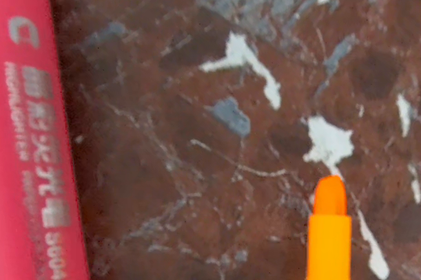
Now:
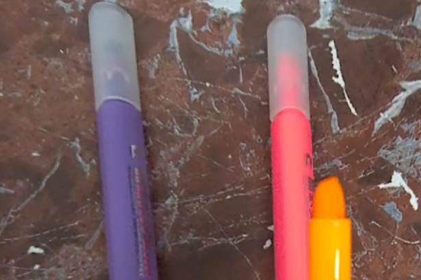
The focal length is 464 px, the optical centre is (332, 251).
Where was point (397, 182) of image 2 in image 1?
[238, 56]
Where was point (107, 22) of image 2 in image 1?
out of view
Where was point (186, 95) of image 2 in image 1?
out of view
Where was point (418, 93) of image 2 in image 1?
out of view
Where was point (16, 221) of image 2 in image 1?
out of view
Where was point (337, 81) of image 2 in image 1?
out of view
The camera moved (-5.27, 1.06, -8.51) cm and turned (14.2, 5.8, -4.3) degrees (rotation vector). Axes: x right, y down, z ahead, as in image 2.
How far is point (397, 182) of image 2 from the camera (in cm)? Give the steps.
Same point in image 1: (238, 56)
Lens distortion: small, but non-square pixels can throw off triangulation
Depth by eye ~ 18.3 cm
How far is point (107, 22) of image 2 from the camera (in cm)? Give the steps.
Same point in image 1: out of view, so can't triangulate
Depth by eye ~ 16.9 cm
